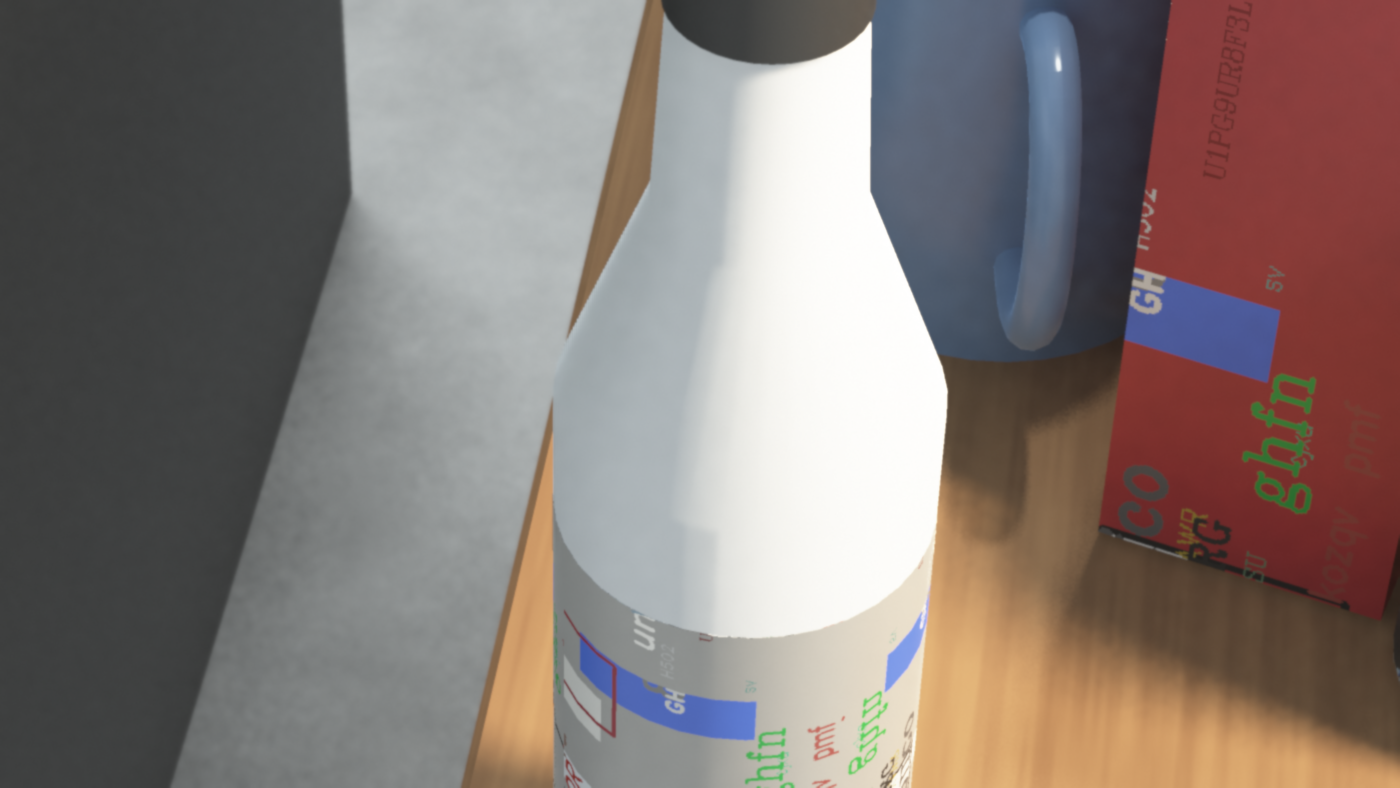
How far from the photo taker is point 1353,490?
0.723 m

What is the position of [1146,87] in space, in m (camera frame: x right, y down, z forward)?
(0.087, -0.060, 0.752)

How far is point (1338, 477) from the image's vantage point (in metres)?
0.722

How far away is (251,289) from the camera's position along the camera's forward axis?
6.120 ft

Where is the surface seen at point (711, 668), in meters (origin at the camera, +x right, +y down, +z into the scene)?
(0.002, 0.042, 0.587)

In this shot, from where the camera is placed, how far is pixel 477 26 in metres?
2.218

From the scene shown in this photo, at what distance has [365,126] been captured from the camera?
215.2cm

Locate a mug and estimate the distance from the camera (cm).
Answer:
[973, 163], 75.8 cm

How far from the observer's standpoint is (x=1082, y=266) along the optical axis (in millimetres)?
779

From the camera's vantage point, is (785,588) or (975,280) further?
(975,280)

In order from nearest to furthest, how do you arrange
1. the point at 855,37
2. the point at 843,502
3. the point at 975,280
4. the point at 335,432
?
the point at 855,37
the point at 843,502
the point at 975,280
the point at 335,432

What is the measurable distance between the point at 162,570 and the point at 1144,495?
1.045m

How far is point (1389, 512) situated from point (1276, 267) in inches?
2.31

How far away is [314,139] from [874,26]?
4.131ft

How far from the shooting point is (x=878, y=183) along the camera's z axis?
77.2cm

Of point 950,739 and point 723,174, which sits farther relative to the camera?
point 950,739

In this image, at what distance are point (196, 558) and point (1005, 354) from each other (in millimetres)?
1062

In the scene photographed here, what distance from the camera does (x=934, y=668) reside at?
2.404 ft
